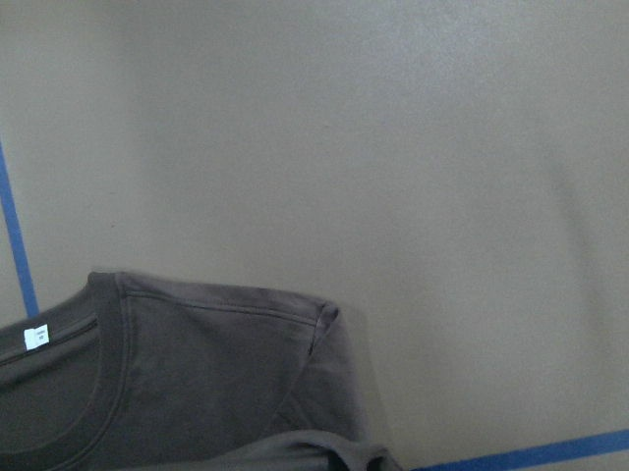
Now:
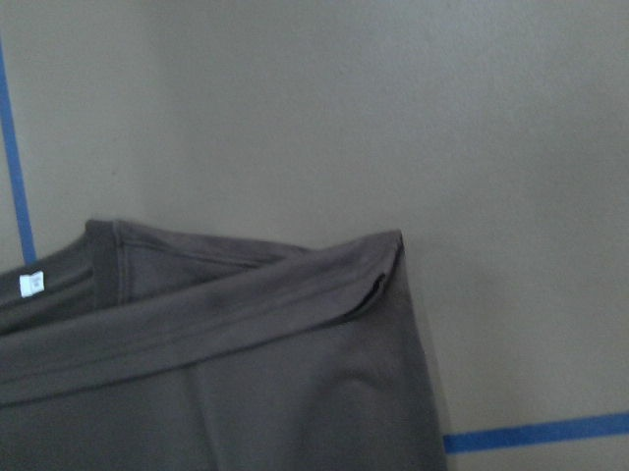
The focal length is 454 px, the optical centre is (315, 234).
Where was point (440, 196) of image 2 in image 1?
[424, 242]
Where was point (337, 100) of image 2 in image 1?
[324, 154]
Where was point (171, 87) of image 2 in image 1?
[164, 144]
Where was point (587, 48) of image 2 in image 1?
[549, 104]
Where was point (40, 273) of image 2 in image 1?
[44, 326]
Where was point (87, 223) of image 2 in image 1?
[90, 275]
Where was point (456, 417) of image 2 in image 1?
[448, 444]
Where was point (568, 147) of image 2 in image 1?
[536, 195]
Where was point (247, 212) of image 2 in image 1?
[244, 261]
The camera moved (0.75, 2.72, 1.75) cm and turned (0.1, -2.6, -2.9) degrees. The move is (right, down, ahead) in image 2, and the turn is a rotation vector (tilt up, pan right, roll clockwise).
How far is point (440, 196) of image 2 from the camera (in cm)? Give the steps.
In image 1: (424, 242)
Lens distortion: small
Corrected for the turn = (424, 242) rotated by (-0.1, 2.6, 2.9) degrees = (445, 249)
Disparity in y = 249 - 196 = 53 px
Pixels from centre = 249 - 234 = 15 px
Depth = (focal length * move down - pixels from centre * move ahead) / disparity = (454 * 2.72 - 15 * 1.75) / 53 = (1234.88 - 26.25) / 53 = 1208.63 / 53 = 22.8 cm
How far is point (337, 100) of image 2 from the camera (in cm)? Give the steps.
In image 1: (324, 154)
Lens distortion: small
Corrected for the turn = (324, 154) rotated by (-0.1, 2.6, 2.9) degrees = (349, 156)
Disparity in y = 156 - 100 = 56 px
Pixels from centre = 156 - 234 = -78 px
Depth = (focal length * move down - pixels from centre * move ahead) / disparity = (454 * 2.72 - (-78) * 1.75) / 56 = (1234.88 - (-136.5)) / 56 = 1371.38 / 56 = 24.5 cm
